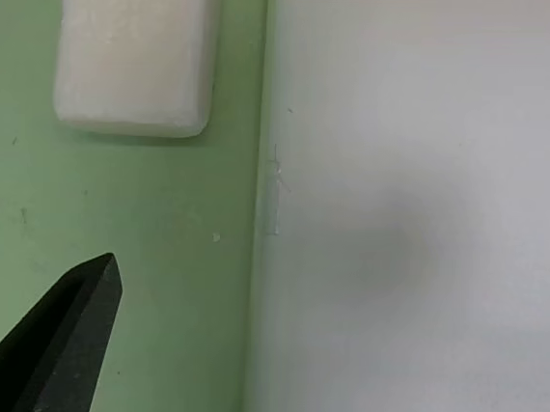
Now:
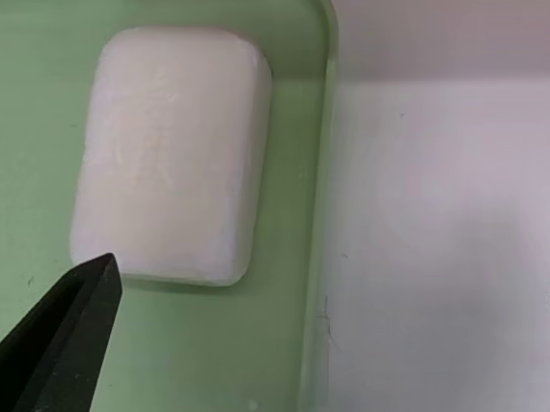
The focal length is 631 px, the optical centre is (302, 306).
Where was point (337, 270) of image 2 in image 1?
[284, 124]
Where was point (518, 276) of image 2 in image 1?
[434, 125]
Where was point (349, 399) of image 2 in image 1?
[297, 231]
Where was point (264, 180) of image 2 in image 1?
[220, 48]
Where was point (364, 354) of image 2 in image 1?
[308, 193]
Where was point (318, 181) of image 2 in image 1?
[267, 49]
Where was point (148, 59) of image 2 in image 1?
out of view
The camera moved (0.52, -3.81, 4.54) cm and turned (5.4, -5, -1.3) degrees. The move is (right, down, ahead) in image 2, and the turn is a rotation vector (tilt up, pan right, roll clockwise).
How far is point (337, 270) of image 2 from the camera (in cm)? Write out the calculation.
In image 1: (284, 124)
Lens distortion: small
With the camera's turn undone = (284, 124) rotated by (-5.4, 5, 1.3) degrees = (342, 187)
Disparity in y = 187 - 270 = -83 px
Pixels from centre = 187 - 306 = -119 px
Depth = (focal length · move down - pixels from centre · move ahead) / disparity = (631 · (-3.81) - (-119) · 4.54) / (-83) = (-2404.11 - (-540.26)) / (-83) = -1863.85 / (-83) = 22.5 cm
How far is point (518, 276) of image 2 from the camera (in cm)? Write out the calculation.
In image 1: (434, 125)
Lens distortion: small
With the camera's turn undone = (434, 125) rotated by (-5.4, 5, 1.3) degrees = (493, 188)
Disparity in y = 188 - 276 = -88 px
Pixels from centre = 188 - 306 = -118 px
Depth = (focal length · move down - pixels from centre · move ahead) / disparity = (631 · (-3.81) - (-118) · 4.54) / (-88) = (-2404.11 - (-535.72)) / (-88) = -1868.39 / (-88) = 21.2 cm
